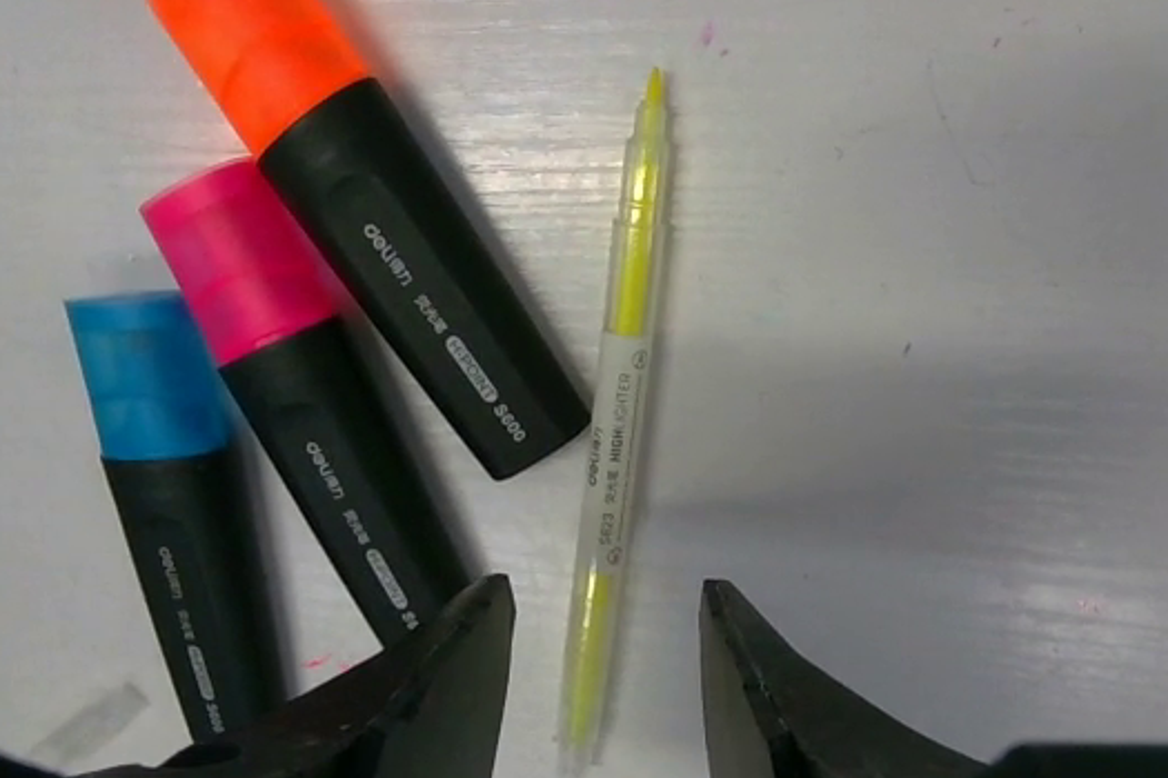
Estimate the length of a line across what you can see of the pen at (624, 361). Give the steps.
Real span ≈ 14.8 cm
Edges: (577, 770), (659, 71)
Span in the image = √((659 - 577)² + (770 - 71)²) = 704 px
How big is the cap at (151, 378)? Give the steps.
Real span ≈ 3.3 cm
Edges: (130, 294), (172, 458)
Span in the image = √((172 - 130)² + (458 - 294)²) = 169 px
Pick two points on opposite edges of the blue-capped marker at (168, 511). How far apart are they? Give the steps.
Real span ≈ 2.6 cm
Edges: (122, 523), (245, 493)
Span in the image = √((245 - 122)² + (523 - 493)²) = 127 px
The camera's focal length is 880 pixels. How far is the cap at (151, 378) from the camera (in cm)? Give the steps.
Distance = focal length · real span / span in the image = 880 · 3.3 / 169 = 17.2 cm
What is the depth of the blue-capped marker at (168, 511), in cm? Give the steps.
Distance = focal length · real span / span in the image = 880 · 2.6 / 127 = 18.0 cm
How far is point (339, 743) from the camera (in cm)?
8.0
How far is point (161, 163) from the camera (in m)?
0.172
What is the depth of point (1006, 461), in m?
0.166
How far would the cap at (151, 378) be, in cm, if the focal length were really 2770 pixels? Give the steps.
Distance = focal length · real span / span in the image = 2770 · 3.3 / 169 = 54.1 cm
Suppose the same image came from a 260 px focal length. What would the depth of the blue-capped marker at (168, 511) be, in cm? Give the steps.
Distance = focal length · real span / span in the image = 260 · 2.6 / 127 = 5.3 cm
